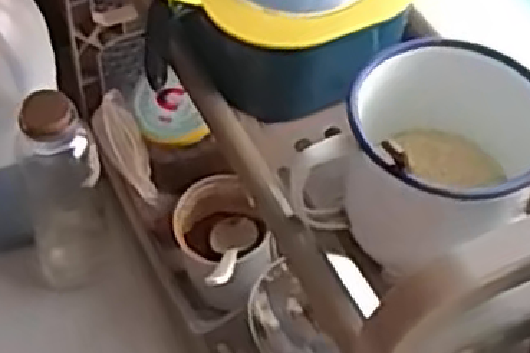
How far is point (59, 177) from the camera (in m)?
0.679
